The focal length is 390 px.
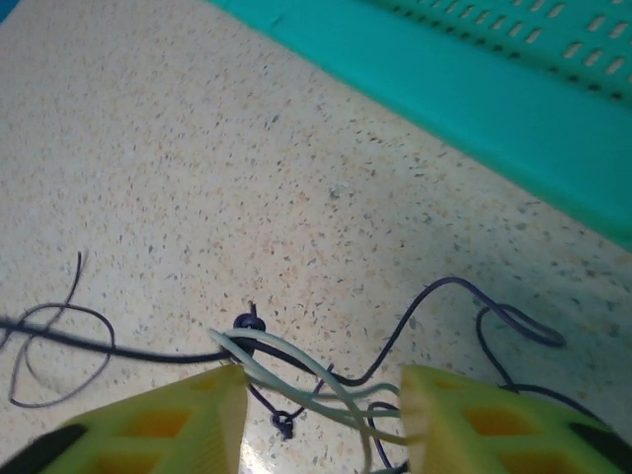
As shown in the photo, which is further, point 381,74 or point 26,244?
point 26,244

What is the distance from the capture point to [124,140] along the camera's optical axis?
26.7 cm

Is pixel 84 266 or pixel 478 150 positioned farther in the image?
pixel 84 266

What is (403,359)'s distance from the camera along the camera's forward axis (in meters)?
0.15

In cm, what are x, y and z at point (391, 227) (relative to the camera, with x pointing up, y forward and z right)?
(0.6, 17.4, 3.3)

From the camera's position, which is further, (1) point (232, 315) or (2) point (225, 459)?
(1) point (232, 315)

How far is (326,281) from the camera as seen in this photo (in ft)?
0.58

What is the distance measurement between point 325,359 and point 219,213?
0.10 metres

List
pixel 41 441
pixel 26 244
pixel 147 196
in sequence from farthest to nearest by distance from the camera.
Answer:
pixel 26 244, pixel 147 196, pixel 41 441

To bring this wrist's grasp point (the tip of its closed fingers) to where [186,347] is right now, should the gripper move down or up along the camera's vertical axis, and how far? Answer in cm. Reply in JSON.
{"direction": "down", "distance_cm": 1.9}

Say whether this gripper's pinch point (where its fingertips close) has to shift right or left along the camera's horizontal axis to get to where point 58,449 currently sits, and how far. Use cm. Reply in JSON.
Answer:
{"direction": "left", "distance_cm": 4.0}

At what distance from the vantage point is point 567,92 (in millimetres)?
159

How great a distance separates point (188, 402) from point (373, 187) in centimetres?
13.5

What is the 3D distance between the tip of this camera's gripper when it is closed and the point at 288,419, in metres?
0.08

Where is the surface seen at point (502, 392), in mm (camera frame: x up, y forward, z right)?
(-29, 74, 36)

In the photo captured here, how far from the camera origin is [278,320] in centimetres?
18.1

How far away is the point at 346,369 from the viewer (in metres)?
0.16

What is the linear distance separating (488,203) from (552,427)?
0.12 meters

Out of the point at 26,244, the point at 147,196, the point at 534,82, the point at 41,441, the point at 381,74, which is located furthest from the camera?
the point at 26,244

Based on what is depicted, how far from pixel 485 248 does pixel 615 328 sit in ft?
0.17

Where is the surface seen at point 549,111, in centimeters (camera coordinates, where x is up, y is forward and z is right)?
(5.4, 16.0, 9.7)

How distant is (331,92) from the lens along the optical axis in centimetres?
21.1

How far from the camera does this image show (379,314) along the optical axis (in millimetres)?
164

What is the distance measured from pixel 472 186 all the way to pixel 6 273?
0.31 meters

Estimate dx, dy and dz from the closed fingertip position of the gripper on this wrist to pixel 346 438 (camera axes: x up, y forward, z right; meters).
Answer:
(-0.045, 0.061, 0.010)

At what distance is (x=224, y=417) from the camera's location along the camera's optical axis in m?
0.07

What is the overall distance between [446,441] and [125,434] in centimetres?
5.3
